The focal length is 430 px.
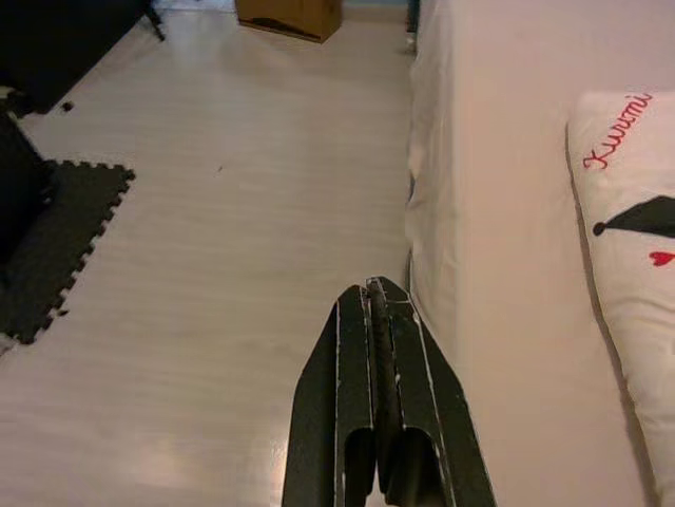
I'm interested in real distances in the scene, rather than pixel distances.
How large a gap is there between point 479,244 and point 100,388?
76.4 centimetres

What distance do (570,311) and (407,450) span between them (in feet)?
1.67

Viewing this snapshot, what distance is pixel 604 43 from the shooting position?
861 millimetres

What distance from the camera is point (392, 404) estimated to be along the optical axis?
0.238 feet

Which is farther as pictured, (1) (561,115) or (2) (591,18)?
(2) (591,18)

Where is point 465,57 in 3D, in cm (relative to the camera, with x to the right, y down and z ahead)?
(23.2, -36.4, 80.4)

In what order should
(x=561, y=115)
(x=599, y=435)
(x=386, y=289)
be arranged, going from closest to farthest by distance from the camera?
(x=386, y=289), (x=599, y=435), (x=561, y=115)

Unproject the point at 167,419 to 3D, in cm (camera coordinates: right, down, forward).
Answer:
(-32.8, 31.4, 82.1)

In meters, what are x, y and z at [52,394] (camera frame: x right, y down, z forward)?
(-0.561, 0.274, 0.843)

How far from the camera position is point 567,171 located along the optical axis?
2.092 ft

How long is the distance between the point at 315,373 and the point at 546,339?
0.47 meters

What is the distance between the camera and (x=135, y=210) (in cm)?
114.2

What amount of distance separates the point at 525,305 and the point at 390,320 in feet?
1.56

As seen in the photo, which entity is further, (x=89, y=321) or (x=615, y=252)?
(x=89, y=321)

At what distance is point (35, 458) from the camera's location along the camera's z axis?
79.1cm

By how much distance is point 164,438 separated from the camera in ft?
2.64

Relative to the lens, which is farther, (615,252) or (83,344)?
(83,344)

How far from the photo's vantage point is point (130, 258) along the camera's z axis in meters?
1.04

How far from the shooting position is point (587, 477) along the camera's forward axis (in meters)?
0.40

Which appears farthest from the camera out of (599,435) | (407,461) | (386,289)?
(599,435)

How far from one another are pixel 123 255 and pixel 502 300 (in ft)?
2.93

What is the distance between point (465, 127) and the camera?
0.69m

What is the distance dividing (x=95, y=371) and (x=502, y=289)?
793mm
